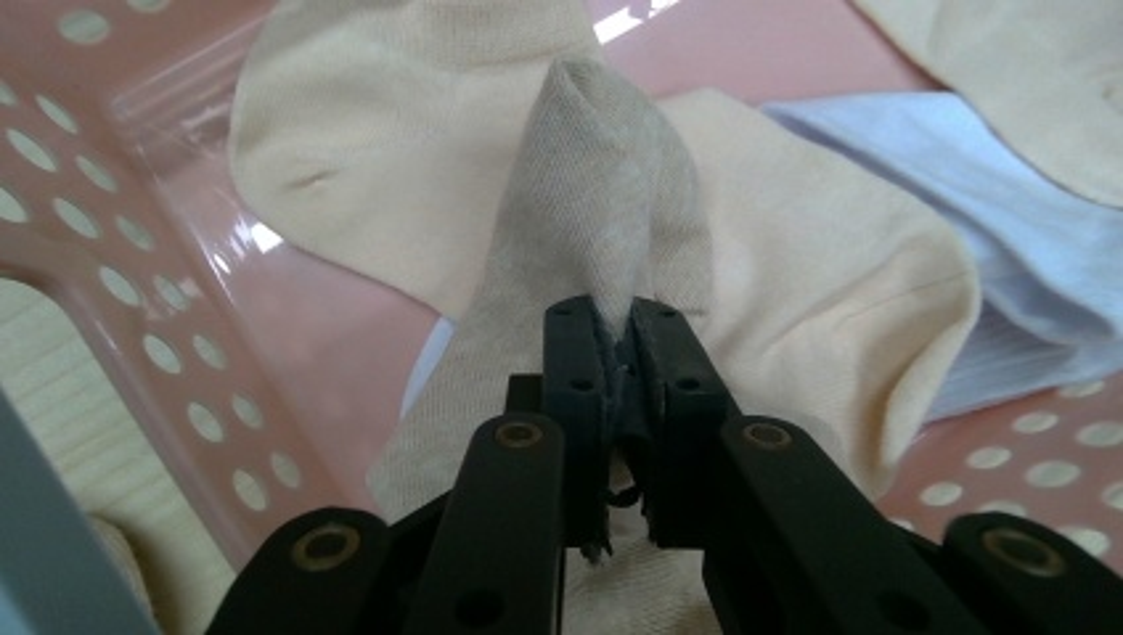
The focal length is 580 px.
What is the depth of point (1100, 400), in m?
0.13
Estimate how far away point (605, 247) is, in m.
0.09
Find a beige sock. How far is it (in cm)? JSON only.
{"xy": [1026, 54], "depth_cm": 16.1}
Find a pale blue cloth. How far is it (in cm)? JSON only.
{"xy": [1042, 236], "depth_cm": 12.9}
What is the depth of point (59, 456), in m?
0.14
